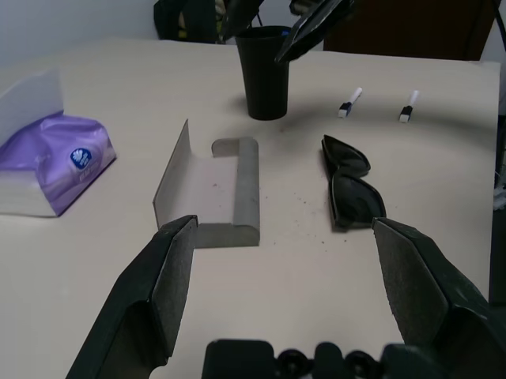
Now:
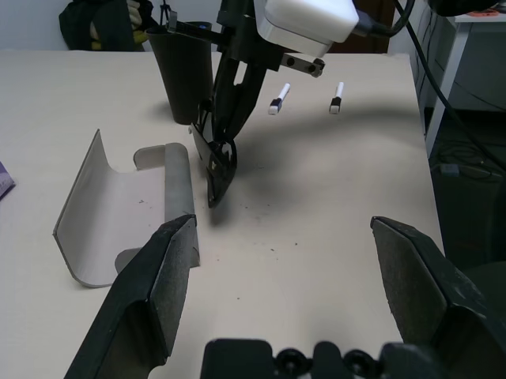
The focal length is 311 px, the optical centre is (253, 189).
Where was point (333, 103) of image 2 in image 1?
[403, 112]
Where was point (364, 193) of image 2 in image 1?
[418, 204]
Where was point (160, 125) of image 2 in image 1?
[236, 117]
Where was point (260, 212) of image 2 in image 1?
[316, 208]
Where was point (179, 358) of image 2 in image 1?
[236, 314]
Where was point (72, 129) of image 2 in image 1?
[161, 115]
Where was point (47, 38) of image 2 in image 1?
[142, 25]
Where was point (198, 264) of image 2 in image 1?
[257, 244]
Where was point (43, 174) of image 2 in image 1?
[138, 151]
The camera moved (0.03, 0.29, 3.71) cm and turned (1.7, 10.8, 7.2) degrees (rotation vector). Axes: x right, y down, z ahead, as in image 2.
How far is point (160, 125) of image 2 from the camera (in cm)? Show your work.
Same point in image 1: (236, 117)
Lens distortion: small
Without the rotation = (236, 117) rotated by (-1.7, -10.8, -7.2) degrees = (168, 131)
Parallax in x = 168 - 160 = 8 px, too small to triangulate
Estimated depth ≈ 42.3 cm
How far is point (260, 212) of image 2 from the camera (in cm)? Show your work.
Same point in image 1: (316, 208)
Lens distortion: small
Without the rotation = (316, 208) rotated by (-1.7, -10.8, -7.2) degrees = (259, 213)
Parallax in x = 259 - 260 = -1 px, too small to triangulate
Estimated depth ≈ 26.3 cm
